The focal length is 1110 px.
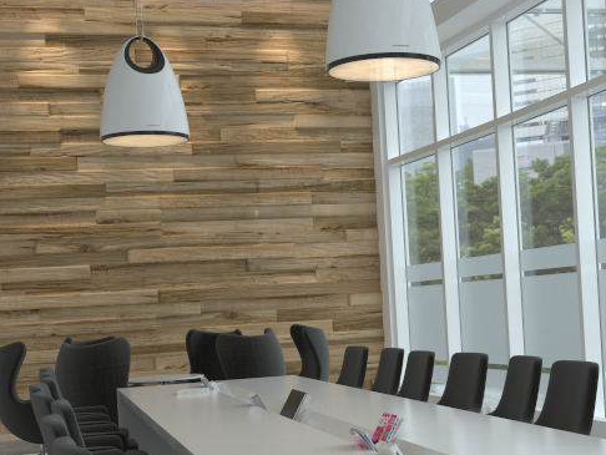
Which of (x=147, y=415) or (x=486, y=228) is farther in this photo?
(x=486, y=228)

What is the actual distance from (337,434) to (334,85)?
32.0 ft

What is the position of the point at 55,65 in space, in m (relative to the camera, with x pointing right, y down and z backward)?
(-3.02, -1.98, -14.17)

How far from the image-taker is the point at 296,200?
14.6 metres

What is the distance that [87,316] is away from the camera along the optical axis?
45.9 feet

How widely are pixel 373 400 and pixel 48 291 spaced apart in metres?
8.15

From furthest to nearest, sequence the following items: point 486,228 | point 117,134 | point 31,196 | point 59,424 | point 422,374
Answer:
point 31,196 > point 486,228 > point 117,134 > point 422,374 > point 59,424

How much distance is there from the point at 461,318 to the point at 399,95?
130 inches

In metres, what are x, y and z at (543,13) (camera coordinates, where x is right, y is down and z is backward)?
(2.37, -2.12, -10.89)

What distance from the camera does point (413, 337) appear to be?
47.0ft

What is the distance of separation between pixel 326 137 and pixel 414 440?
10397 millimetres

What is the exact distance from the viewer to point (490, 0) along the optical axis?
11100 millimetres

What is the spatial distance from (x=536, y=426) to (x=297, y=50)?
1057cm

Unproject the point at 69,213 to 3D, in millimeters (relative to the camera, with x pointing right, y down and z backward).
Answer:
(-2864, -156, -14070)

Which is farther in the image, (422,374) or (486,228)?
(486,228)

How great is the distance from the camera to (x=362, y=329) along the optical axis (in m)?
14.6

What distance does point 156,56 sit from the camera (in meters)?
11.4

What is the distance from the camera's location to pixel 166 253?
14.2 meters

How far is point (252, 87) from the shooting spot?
576 inches

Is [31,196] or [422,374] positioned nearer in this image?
[422,374]

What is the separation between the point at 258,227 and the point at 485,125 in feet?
12.5

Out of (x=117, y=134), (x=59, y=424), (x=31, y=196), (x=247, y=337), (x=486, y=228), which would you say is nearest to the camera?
(x=59, y=424)

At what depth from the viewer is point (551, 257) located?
1081 centimetres
